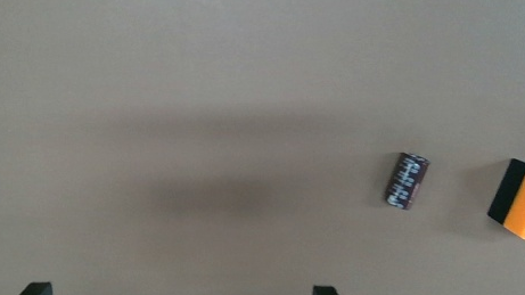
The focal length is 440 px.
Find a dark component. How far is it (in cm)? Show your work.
Position in the image: (411, 168)
Edges: (395, 205), (416, 155)
Apparent span = sqrt((416 - 395)^2 + (205 - 155)^2) = 54 px
True span ≈ 6.2 cm
Distance = focal length * true span / apparent span = 440 * 6.2 / 54 = 50.5 cm
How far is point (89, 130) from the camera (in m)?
0.507
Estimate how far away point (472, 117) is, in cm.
50.3
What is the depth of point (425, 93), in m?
0.497
